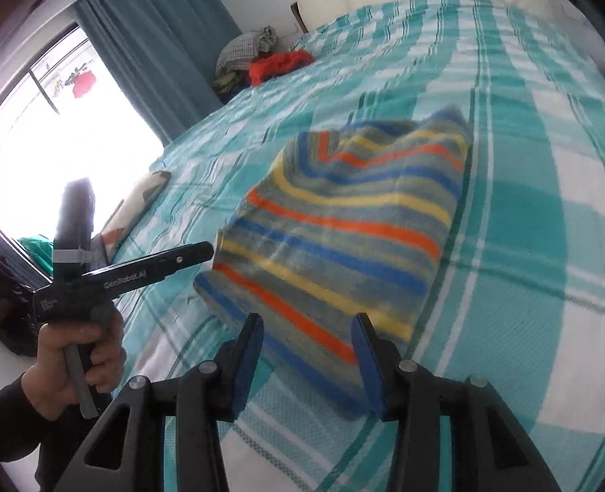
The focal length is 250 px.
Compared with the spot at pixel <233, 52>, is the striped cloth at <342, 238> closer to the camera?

Yes

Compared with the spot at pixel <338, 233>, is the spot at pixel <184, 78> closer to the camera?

No

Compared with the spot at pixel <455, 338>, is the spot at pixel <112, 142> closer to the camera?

No

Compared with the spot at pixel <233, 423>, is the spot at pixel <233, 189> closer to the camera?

No

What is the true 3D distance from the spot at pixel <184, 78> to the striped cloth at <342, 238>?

Approx. 203.0 cm

